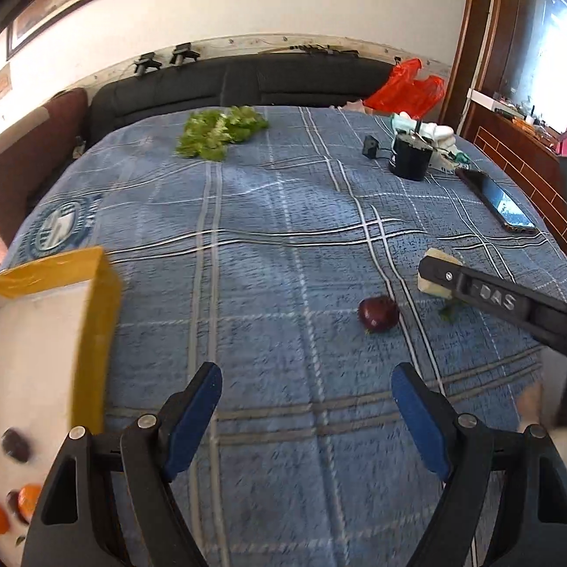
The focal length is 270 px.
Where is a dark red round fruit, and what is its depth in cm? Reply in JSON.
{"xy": [379, 313], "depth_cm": 17.8}
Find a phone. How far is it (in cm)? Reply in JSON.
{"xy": [479, 182], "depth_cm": 34.1}
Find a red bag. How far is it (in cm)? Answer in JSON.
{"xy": [411, 95], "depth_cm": 79.3}
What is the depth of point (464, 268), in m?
0.121
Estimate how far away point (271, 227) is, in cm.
24.3
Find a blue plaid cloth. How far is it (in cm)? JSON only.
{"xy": [246, 262], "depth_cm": 21.2}
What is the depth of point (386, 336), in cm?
18.6
